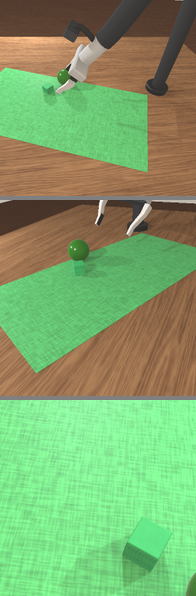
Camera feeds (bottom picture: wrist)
**How far is the cube at column 146, row 544 from me, looking through this camera, in centimeters? Digits only.**
25.7

**What's the distance to the surface at column 51, row 526 from the camera position, in centimeters? Digits only.**
29.3

**Which sits in front relative to the camera, the surface at column 127, row 445 or the surface at column 132, row 595?**
surface at column 132, row 595

**In this picture, how far from the camera is the surface at column 151, row 582, in centimeters? Digits only.**
27.0

**What's the depth to the surface at column 8, row 532, in centimeters? Digits only.**
28.6

**How far does the surface at column 132, row 595 sit from the cube at column 146, row 544, in centimeters? Digits only.**
4.6

**In three-dimensional space, how far apart are the surface at column 51, row 526 and the surface at column 127, row 445, in centimeters? Digits only.**
13.2

**What is the direct line distance between the surface at column 8, row 532 and the surface at column 151, row 582, in centimeters? Digits only.**
13.6

